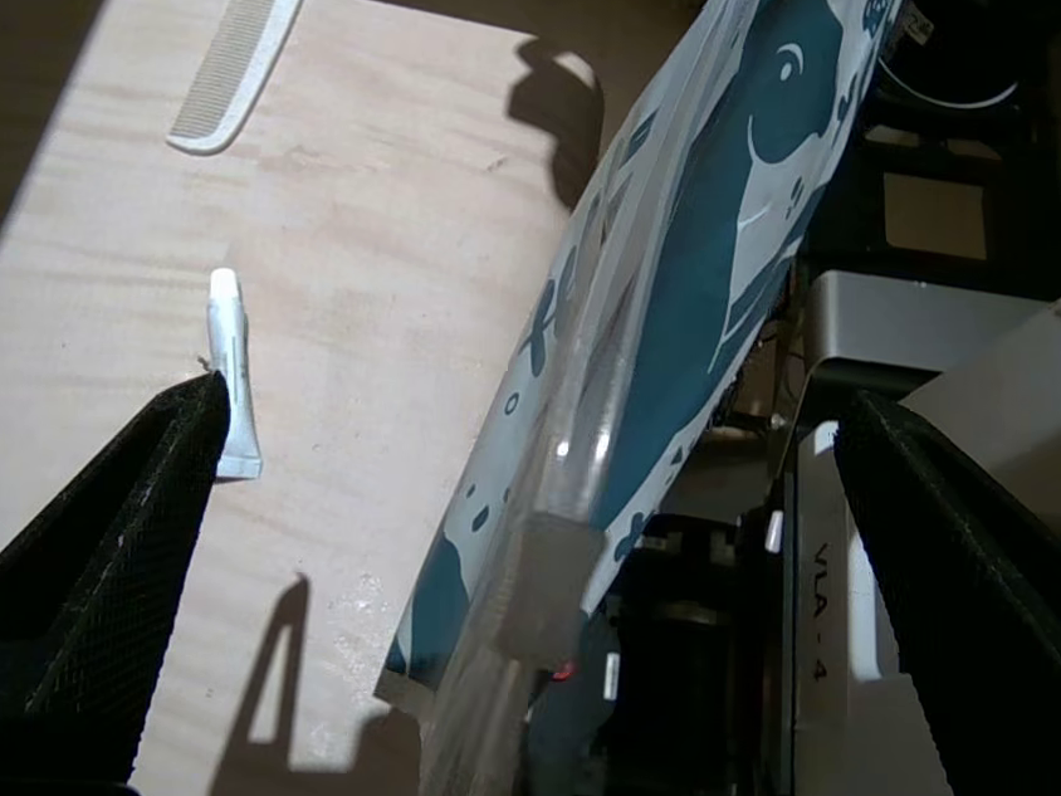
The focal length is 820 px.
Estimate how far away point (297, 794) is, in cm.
23.7
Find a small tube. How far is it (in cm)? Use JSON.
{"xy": [230, 328], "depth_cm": 27.1}
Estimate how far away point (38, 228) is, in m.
0.29
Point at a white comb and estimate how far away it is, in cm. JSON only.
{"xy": [219, 111], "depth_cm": 31.1}
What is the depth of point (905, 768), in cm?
28.5
